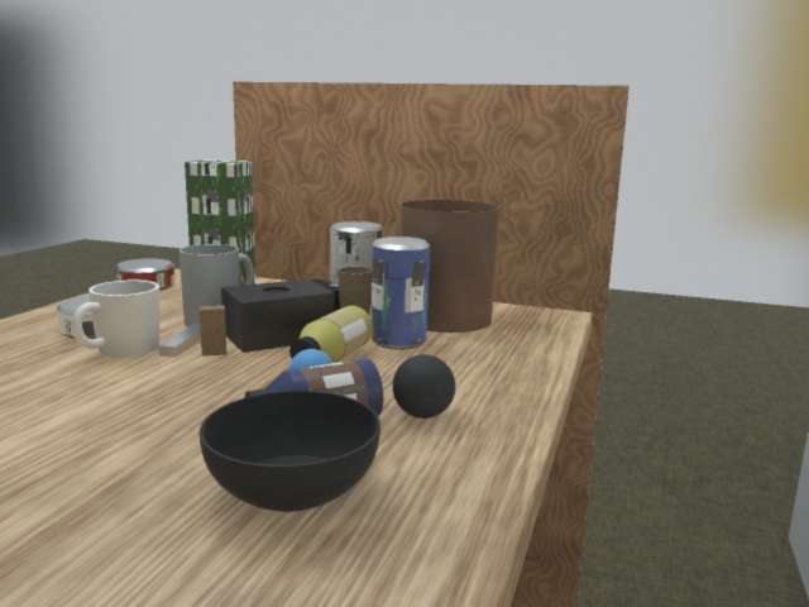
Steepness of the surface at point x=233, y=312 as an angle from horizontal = 90°
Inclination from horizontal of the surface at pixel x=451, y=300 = 89°
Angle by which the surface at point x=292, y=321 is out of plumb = 0°
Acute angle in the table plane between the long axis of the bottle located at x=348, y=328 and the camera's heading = 25°
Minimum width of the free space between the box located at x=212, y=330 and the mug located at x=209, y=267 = 8 centimeters
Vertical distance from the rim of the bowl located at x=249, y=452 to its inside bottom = 4 centimeters
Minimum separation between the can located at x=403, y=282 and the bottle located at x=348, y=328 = 1 centimeter
